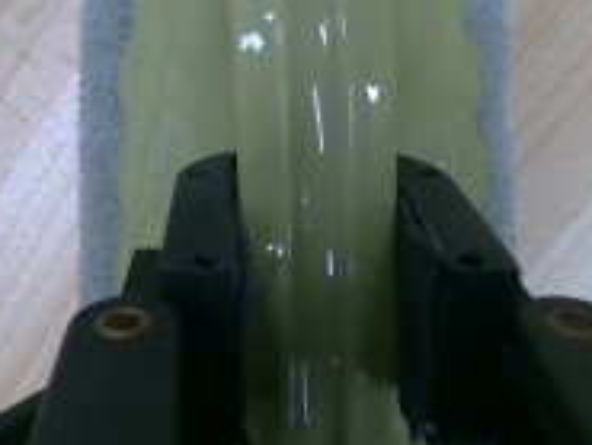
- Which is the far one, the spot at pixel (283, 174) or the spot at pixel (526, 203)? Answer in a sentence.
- That's the spot at pixel (526, 203).
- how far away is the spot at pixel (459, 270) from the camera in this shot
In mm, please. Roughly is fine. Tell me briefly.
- Roughly 74 mm.
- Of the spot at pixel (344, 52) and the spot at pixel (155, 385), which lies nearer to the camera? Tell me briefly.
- The spot at pixel (155, 385).
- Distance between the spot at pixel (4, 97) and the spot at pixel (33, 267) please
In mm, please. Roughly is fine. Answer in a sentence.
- The distance is about 43 mm.
